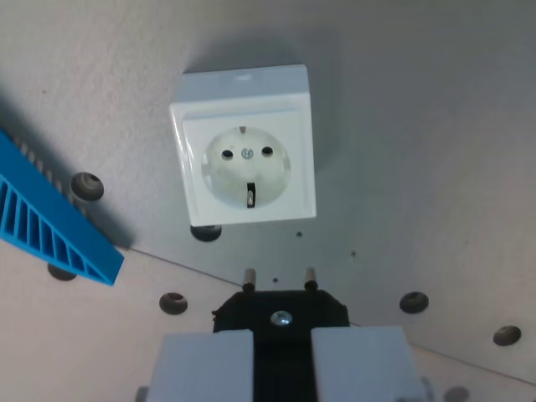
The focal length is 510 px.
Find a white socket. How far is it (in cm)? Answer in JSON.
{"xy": [243, 121], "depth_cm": 21.8}
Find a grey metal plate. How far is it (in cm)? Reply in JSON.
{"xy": [423, 91], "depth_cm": 26.1}
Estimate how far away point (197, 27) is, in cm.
24.8
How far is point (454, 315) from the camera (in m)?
0.33
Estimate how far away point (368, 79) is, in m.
0.26
